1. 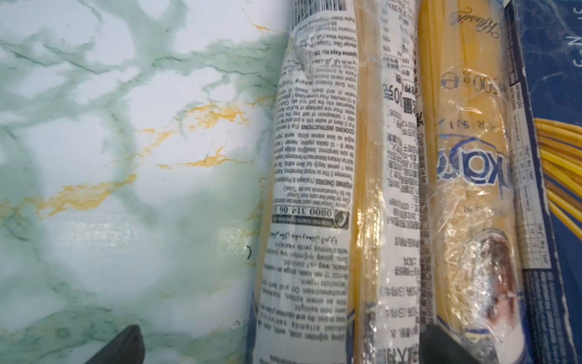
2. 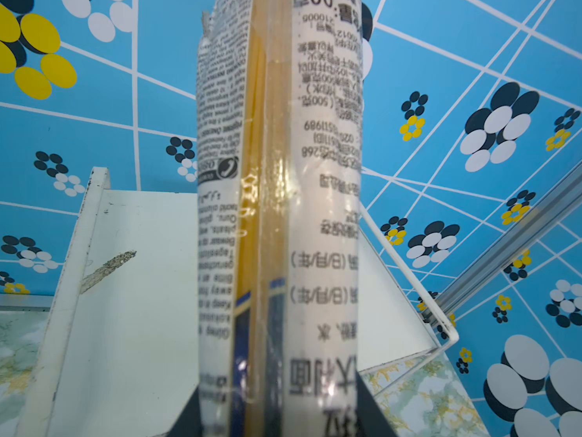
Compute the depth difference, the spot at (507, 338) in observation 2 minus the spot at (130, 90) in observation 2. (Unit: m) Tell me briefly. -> 0.321 meters more distance.
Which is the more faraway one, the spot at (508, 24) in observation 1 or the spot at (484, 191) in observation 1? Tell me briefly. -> The spot at (508, 24) in observation 1, by depth.
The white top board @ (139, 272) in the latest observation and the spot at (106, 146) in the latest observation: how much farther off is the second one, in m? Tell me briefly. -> Just about 0.141 meters.
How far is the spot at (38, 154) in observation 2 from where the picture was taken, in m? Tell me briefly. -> Approximately 0.325 meters.
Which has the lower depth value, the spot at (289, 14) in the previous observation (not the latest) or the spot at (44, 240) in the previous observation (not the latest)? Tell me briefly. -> It looks like the spot at (44, 240) in the previous observation (not the latest) is nearer.
